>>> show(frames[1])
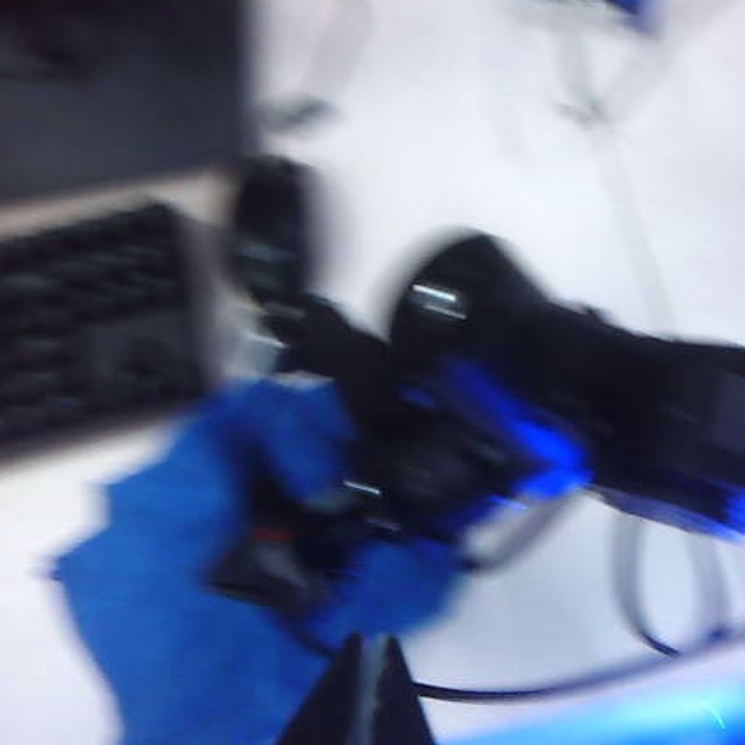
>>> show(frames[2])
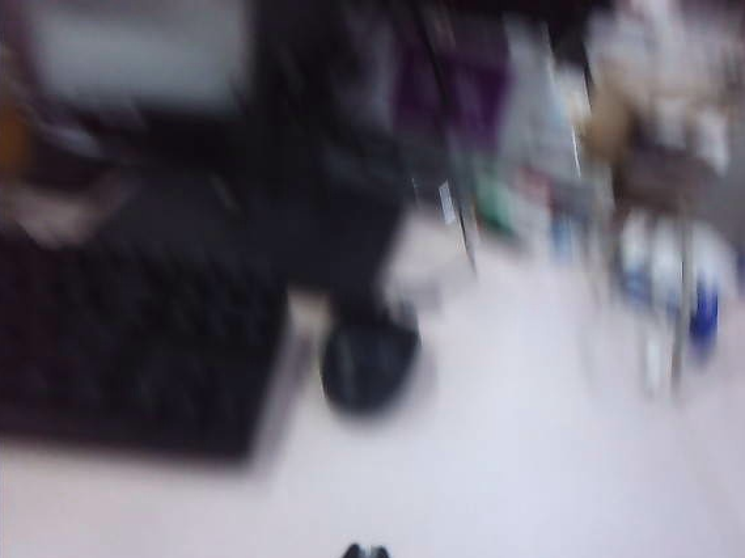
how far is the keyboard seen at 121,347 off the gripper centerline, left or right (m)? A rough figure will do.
left 0.15
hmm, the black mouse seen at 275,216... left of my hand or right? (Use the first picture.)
left
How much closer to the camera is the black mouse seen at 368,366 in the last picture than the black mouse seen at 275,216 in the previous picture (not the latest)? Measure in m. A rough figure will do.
0.14
